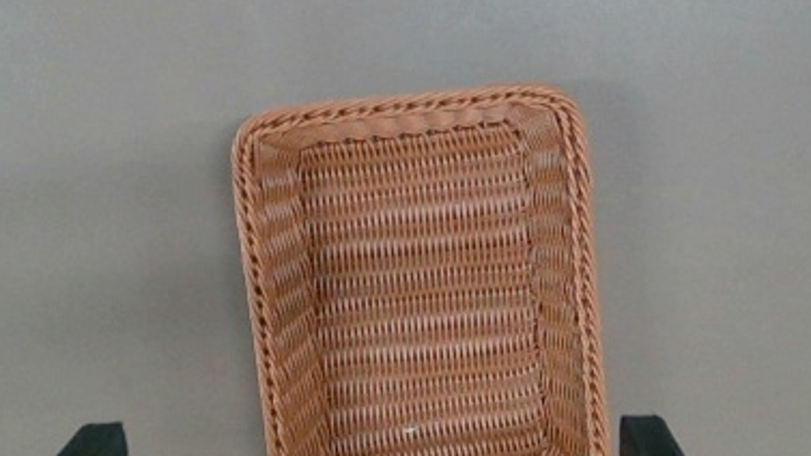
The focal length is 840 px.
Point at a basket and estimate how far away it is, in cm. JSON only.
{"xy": [418, 224], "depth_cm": 63.3}
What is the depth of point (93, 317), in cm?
64.3
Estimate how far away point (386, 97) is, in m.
0.59
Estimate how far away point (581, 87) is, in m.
0.62
